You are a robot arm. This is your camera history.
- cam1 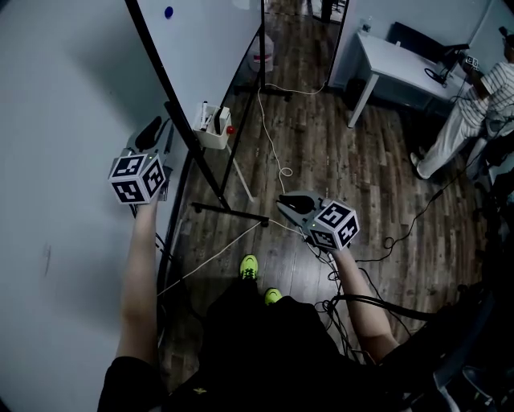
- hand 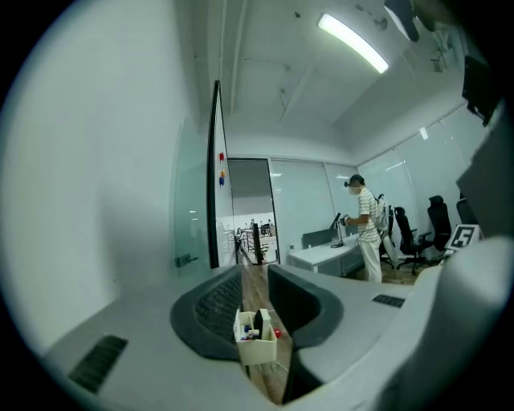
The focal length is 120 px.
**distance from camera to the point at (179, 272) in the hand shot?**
703 mm.

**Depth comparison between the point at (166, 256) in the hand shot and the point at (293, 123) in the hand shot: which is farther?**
The point at (293, 123) in the hand shot.

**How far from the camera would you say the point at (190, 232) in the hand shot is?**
917 mm.

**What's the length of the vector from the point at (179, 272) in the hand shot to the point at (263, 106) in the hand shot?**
2837 mm.

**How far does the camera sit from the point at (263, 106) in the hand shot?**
2019 mm.

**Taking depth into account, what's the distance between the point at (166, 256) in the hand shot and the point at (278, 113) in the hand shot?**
2921 mm.

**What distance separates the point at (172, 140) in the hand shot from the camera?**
809 mm.

